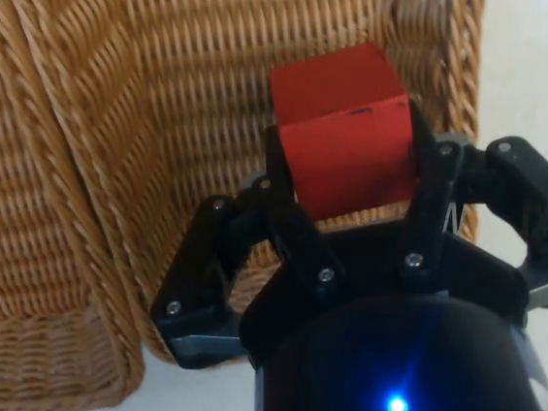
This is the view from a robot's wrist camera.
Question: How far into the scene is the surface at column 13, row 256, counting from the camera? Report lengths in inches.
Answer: 14.4

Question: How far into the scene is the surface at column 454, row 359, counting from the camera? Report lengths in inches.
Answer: 4.2

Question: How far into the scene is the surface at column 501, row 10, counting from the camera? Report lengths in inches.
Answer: 12.1

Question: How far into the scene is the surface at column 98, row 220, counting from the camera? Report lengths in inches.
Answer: 11.5

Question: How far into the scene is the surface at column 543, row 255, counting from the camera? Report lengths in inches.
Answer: 5.7

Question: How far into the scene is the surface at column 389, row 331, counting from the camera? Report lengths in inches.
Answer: 4.5

